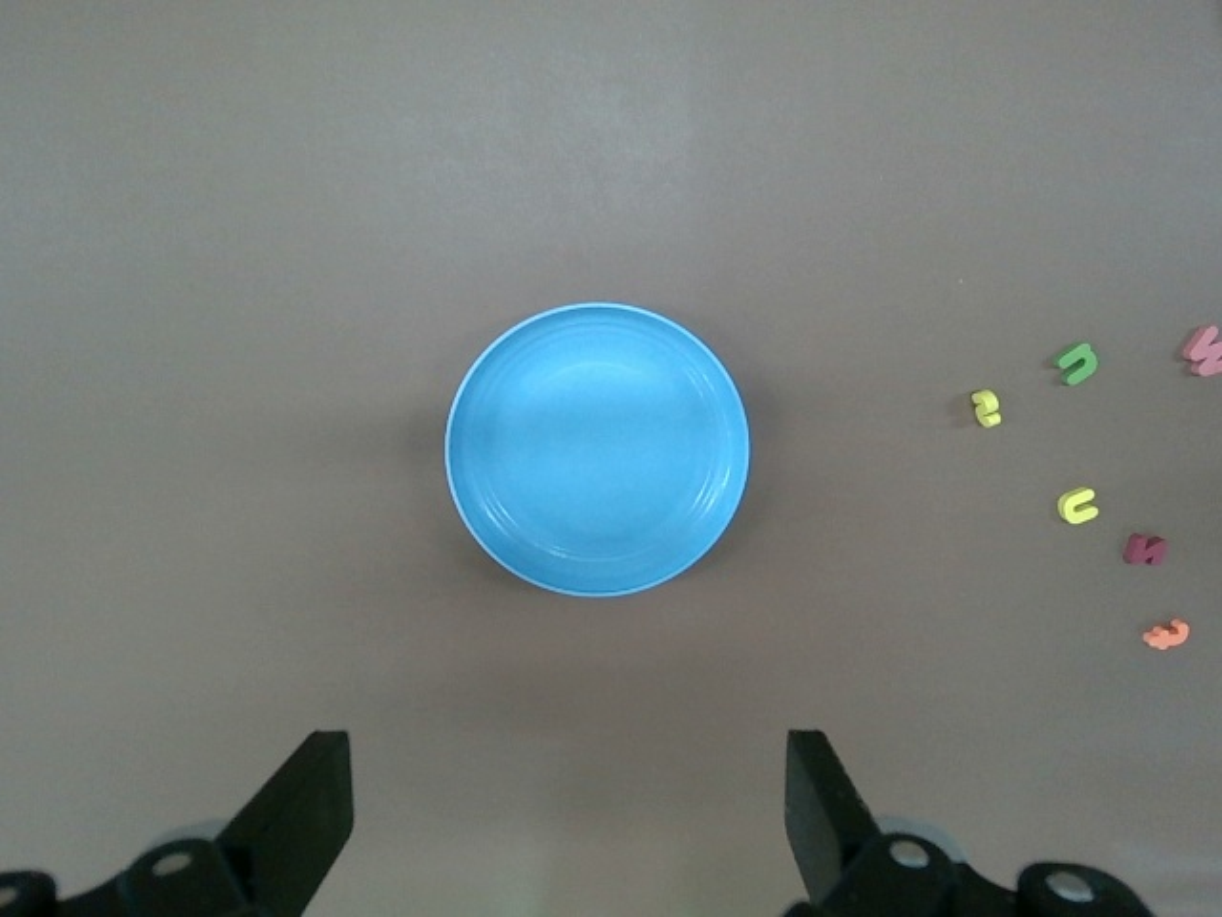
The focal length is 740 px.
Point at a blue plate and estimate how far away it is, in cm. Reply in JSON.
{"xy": [596, 434], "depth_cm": 49.4}
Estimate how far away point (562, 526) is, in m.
0.51
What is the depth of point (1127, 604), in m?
0.56
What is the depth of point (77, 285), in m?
0.46
